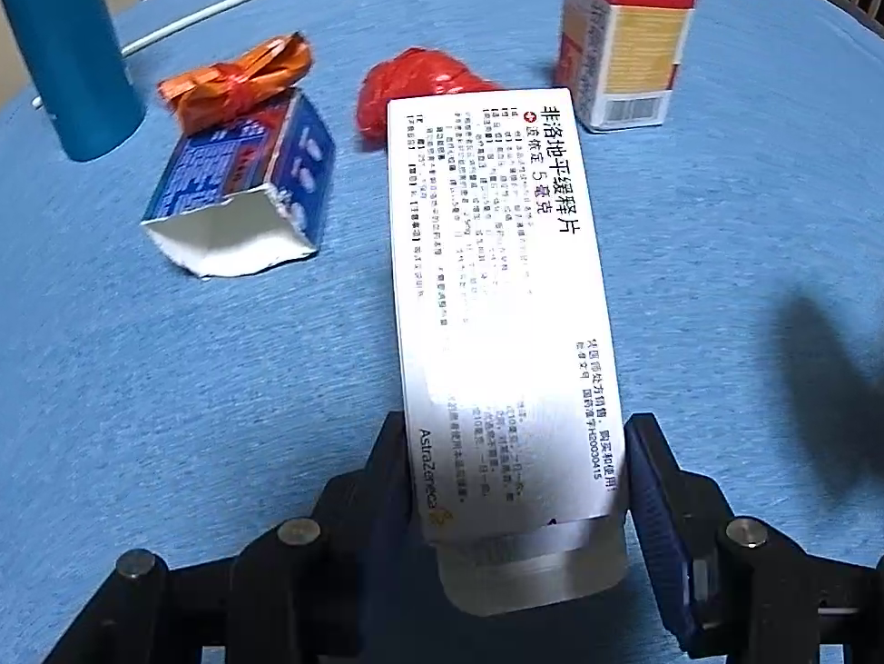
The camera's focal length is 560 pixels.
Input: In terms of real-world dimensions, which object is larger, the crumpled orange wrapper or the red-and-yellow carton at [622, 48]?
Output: The red-and-yellow carton
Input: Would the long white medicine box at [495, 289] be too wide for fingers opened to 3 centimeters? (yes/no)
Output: Yes
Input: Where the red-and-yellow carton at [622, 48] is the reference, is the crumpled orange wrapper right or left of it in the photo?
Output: Left
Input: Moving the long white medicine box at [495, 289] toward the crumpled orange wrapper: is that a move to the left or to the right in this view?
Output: Left
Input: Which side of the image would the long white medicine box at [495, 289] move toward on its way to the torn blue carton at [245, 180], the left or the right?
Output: Left
